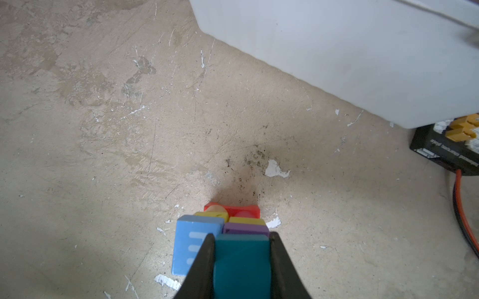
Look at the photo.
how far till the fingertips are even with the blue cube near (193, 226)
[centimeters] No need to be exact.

1 cm along the approach axis.

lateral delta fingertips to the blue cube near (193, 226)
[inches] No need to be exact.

1 in to the left to line up with the blue cube near (193, 226).

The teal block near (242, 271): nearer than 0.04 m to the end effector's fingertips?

yes

